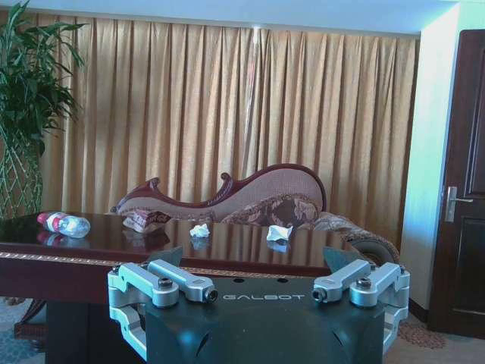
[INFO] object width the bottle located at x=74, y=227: 5.7 cm
